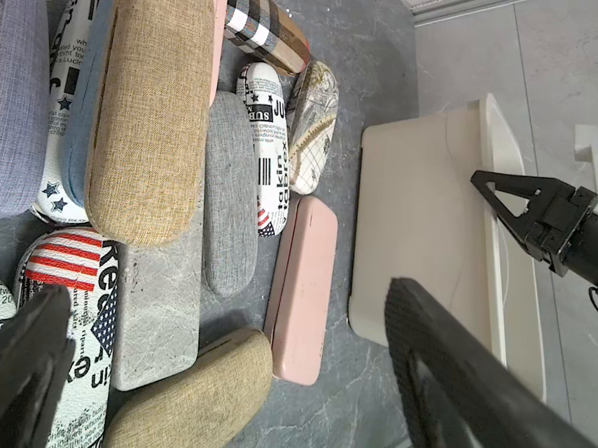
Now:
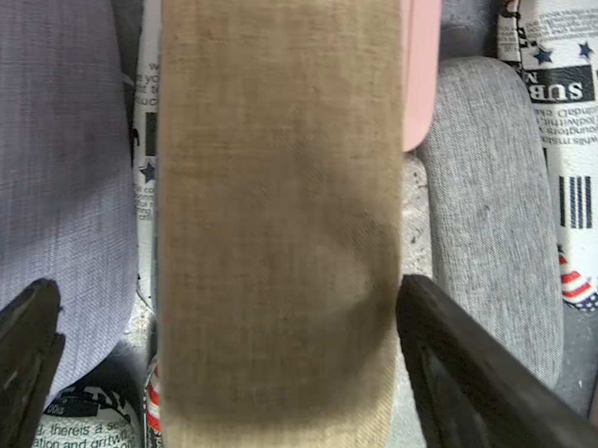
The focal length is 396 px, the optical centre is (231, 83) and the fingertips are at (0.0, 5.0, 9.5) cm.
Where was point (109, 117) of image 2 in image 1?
[47, 62]
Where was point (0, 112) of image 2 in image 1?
[14, 28]
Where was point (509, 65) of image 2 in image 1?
[241, 101]
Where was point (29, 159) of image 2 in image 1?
[22, 61]
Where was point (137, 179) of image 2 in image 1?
[54, 106]
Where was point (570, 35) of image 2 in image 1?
[265, 90]
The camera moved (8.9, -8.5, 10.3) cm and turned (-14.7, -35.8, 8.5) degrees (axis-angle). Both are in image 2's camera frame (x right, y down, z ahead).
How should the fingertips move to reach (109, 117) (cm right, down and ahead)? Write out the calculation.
Match in image 1: (47, 62)
Lens distortion: small
Without the rotation = (47, 62) rotated by (14.7, 35.8, -8.5) degrees = (297, -32)
Parallax in x = 297 - 109 = 188 px
Pixels from centre = 297 - 231 = 66 px
Depth = (focal length * move right - pixels from centre * move ahead) / parallax = (396 * 8.9 - 66 * 10.3) / 188 = (3524.4 - 679.8) / 188 = 2844.6 / 188 = 15.1 cm
Right of the camera = (x - centre x) * depth / focal length = (109 - 231) * 15.1 / 396 = -4.7 cm
Down from the camera = (y - centre y) * depth / focal length = (117 - 83) * 15.1 / 396 = 1.3 cm
Offset = (right, down, depth) - fingertips = (-4.7, 1.3, 15.1) - (0.0, 5.0, 9.5) = (-4.7, -3.7, 5.6) cm
Between the fingers? no
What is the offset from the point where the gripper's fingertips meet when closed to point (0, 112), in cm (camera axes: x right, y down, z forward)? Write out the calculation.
Match in image 1: (14, 28)
Lens distortion: small
Without the rotation = (14, 28) rotated by (14.7, 35.8, -8.5) degrees = (264, -57)
Parallax in x = 264 - 0 = 264 px
Pixels from centre = 264 - 231 = 33 px
Depth = (focal length * move right - pixels from centre * move ahead) / parallax = (396 * 8.9 - 33 * 10.3) / 264 = (3524.4 - 339.9) / 264 = 3184.5 / 264 = 12.1 cm
Right of the camera = (x - centre x) * depth / focal length = (0 - 231) * 12.1 / 396 = -7.1 cm
Down from the camera = (y - centre y) * depth / focal length = (112 - 83) * 12.1 / 396 = 0.9 cm
Offset = (right, down, depth) - fingertips = (-7.1, 0.9, 12.1) - (0.0, 5.0, 9.5) = (-7.1, -4.1, 2.6) cm
Between the fingers? no
